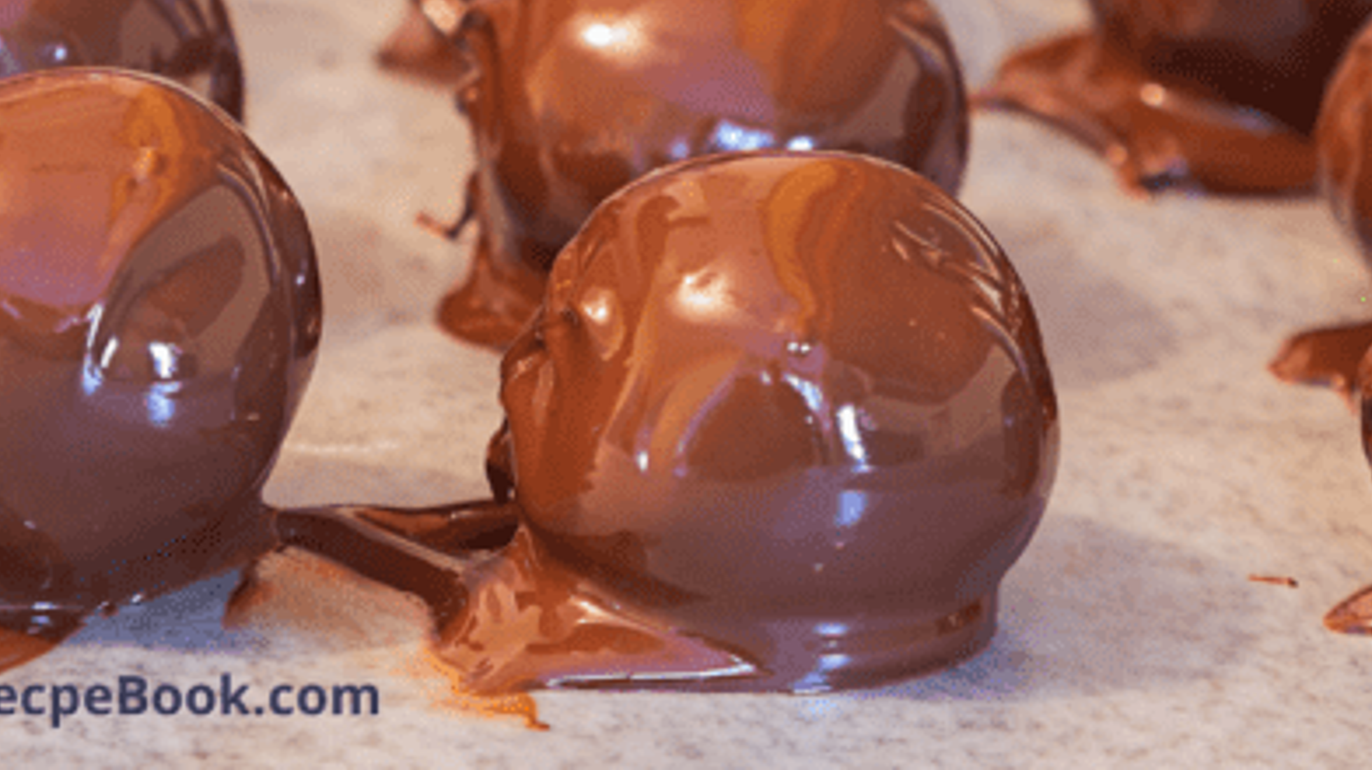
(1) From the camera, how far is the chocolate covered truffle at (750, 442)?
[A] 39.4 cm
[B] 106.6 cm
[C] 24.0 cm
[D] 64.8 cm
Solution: C
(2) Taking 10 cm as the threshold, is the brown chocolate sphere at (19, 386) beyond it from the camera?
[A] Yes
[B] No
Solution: A
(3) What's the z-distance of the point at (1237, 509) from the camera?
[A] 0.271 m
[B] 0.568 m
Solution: A
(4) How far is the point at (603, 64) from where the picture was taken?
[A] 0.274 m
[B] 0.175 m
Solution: A
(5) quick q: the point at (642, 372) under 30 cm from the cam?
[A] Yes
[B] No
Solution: A
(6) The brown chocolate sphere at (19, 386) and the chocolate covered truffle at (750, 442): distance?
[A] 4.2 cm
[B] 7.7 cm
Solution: A
